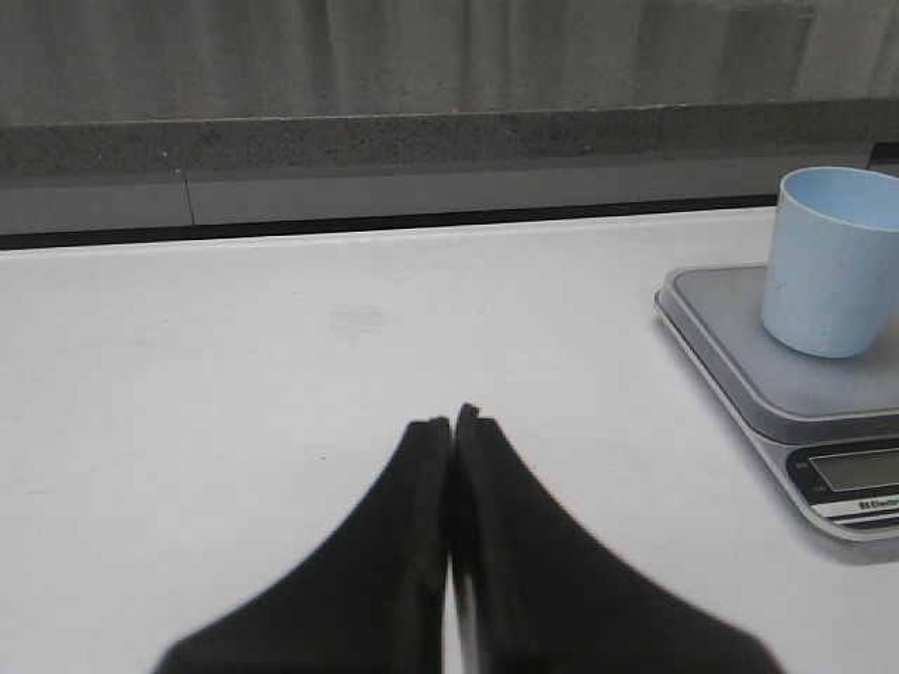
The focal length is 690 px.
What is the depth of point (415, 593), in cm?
6.9
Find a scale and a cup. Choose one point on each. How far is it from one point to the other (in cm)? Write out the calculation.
Scale: at (819, 417), depth ≈ 33.4 cm
Cup: at (832, 281), depth ≈ 33.9 cm
Gap in the image plane ≈ 6.6 cm
Depth gap = 33.9 - 33.4 = 0.5 cm
Total distance = √(gap in the image plane² + depth gap²) = √(6.6² + 0.5²) = 6.6 cm
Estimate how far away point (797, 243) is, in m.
0.343
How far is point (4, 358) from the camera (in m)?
0.417
